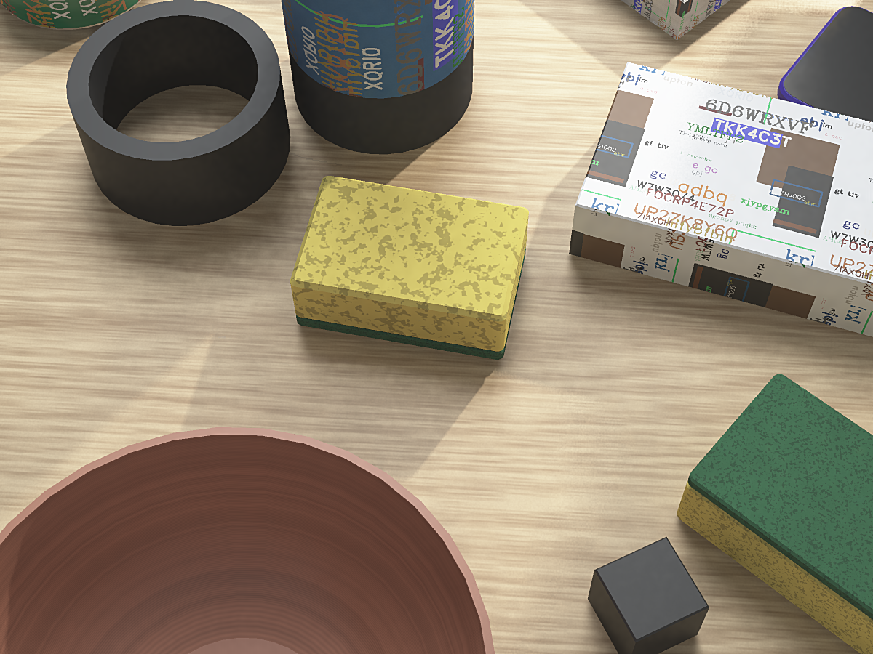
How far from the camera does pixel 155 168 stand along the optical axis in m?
0.606

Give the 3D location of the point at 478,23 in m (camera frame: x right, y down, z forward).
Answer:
(0.021, -0.154, 0.708)

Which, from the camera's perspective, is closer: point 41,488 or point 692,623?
point 692,623

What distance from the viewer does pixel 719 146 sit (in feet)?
2.021

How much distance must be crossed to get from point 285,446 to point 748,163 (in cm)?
24.7

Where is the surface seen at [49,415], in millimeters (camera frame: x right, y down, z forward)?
(-164, 37, 590)

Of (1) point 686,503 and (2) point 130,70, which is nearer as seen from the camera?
(1) point 686,503

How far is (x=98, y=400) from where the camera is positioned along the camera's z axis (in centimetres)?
59.3

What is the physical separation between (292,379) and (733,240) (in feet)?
0.646

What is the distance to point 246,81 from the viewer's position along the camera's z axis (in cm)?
66.8

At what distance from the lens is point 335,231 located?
0.598m

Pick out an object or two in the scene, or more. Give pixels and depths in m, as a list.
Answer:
- sponge (410, 267): 0.588 m

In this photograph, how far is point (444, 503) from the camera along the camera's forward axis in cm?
56.7

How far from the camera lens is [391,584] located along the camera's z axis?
1.690ft

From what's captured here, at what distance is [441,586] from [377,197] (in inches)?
7.45

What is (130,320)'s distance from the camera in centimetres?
61.5

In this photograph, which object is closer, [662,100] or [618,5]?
[662,100]

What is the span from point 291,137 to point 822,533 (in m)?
0.310
